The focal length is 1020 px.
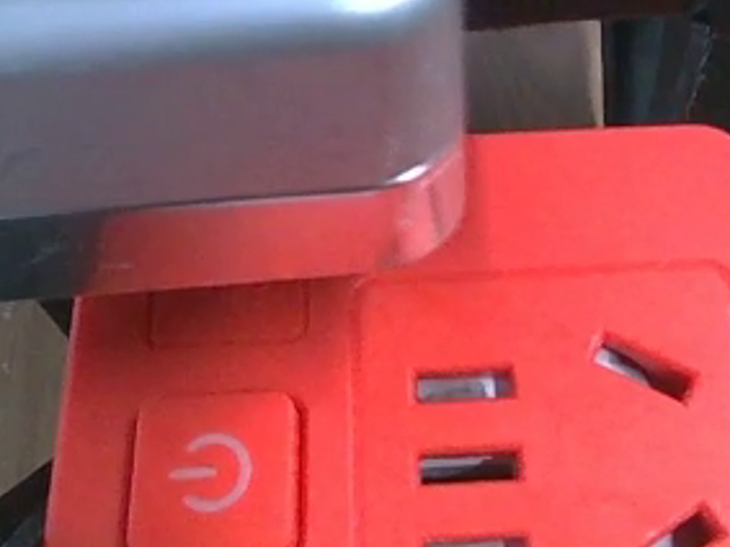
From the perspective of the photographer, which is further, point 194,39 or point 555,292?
point 555,292

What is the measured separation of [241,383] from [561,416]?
0.02 meters

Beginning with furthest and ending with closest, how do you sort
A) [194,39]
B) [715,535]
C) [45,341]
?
[45,341], [715,535], [194,39]

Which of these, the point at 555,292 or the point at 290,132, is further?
the point at 555,292

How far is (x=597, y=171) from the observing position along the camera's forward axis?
85 millimetres

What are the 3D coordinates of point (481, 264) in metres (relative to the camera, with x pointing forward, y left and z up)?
(0.082, -0.009, 0.001)

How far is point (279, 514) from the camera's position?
75mm

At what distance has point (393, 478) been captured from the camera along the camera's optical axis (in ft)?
0.25

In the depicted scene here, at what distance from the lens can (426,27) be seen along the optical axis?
0.172 feet

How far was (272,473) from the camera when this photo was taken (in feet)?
0.25

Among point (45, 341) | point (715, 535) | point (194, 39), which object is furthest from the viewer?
point (45, 341)

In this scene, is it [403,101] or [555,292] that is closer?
[403,101]

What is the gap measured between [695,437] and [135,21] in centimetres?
5.0

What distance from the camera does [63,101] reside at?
5.5 cm

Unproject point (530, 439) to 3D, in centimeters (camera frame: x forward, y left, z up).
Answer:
(7.7, -1.2, -1.2)

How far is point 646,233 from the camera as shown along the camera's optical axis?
0.08 metres

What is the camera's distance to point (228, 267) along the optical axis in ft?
0.22

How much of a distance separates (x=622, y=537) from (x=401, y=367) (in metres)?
0.02

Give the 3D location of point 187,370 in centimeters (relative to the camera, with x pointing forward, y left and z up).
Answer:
(8.1, 1.4, -0.7)

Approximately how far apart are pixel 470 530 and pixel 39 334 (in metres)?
0.13

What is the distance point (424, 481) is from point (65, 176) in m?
0.04

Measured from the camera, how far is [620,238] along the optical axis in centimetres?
8.2

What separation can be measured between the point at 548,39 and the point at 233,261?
0.482 feet
